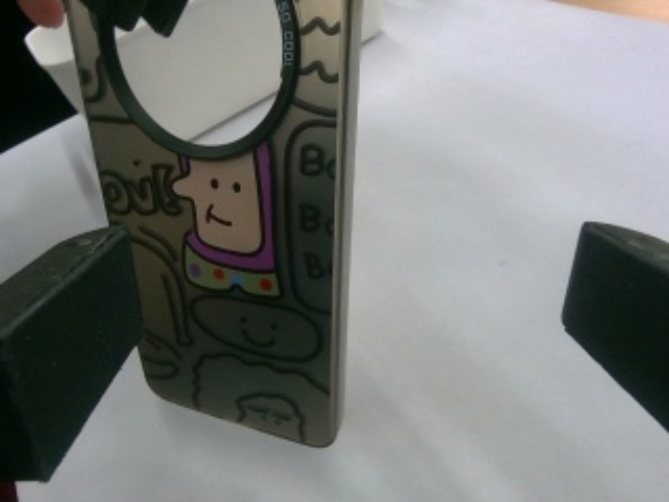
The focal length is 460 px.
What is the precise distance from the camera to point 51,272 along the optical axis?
69 millimetres

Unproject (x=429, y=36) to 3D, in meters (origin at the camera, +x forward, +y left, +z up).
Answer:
(0.405, -0.084, 0.190)

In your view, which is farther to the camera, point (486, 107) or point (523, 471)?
point (486, 107)

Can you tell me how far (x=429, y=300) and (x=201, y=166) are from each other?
0.464 feet

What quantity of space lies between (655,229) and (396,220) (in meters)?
0.128

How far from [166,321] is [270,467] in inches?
3.24

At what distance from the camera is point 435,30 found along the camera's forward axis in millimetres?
410

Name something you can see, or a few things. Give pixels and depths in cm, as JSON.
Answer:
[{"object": "phone case", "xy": [222, 241], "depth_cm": 12.8}]

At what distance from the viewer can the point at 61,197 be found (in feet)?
1.163

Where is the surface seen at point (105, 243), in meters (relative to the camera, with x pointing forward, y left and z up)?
(0.080, 0.041, 0.001)

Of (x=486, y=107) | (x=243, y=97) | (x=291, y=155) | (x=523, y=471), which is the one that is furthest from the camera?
(x=243, y=97)

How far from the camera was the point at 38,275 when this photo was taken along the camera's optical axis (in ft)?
0.225

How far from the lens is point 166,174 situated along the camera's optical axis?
125 mm

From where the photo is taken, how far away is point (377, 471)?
179 millimetres

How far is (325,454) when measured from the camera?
18.7 cm

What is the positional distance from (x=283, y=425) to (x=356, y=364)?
0.207 ft

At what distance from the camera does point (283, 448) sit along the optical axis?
0.629 ft

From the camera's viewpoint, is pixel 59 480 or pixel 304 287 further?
pixel 59 480
